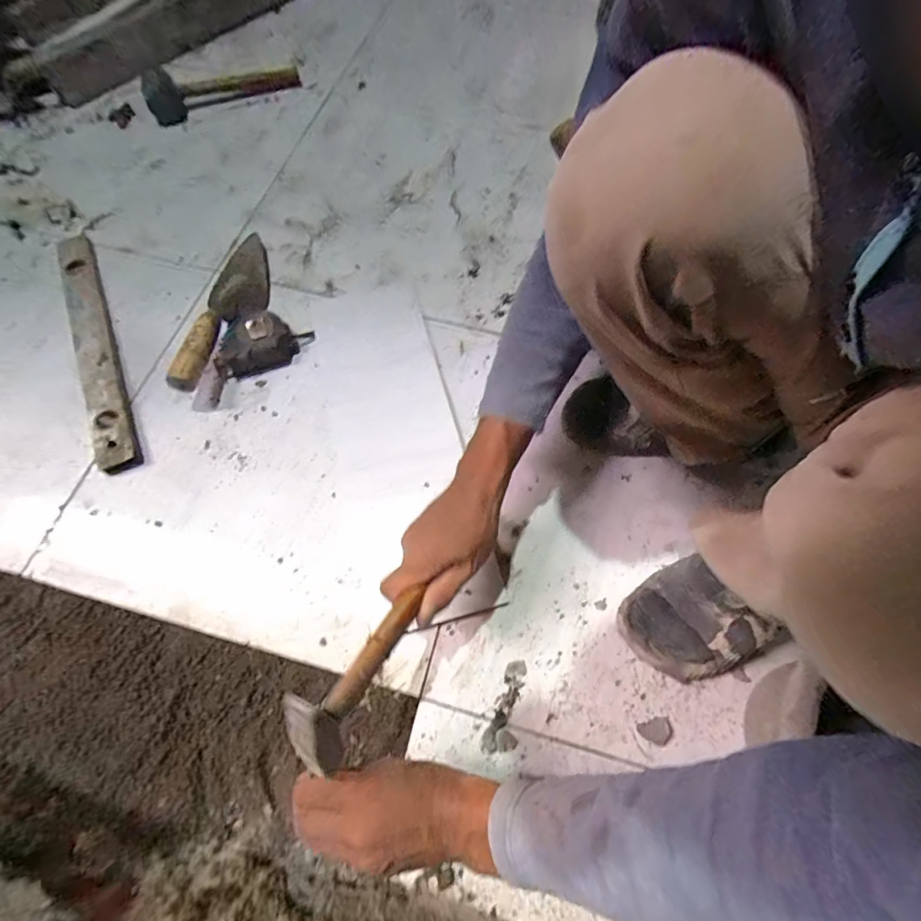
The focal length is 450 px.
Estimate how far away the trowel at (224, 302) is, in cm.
66.4
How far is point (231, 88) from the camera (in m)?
0.852
